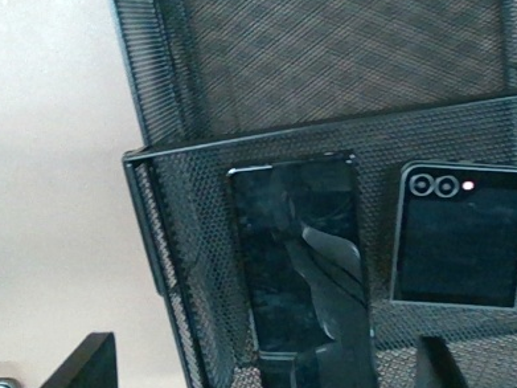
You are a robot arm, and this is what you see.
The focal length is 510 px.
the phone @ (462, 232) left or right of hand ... right
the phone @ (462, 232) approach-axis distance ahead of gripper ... 11 cm
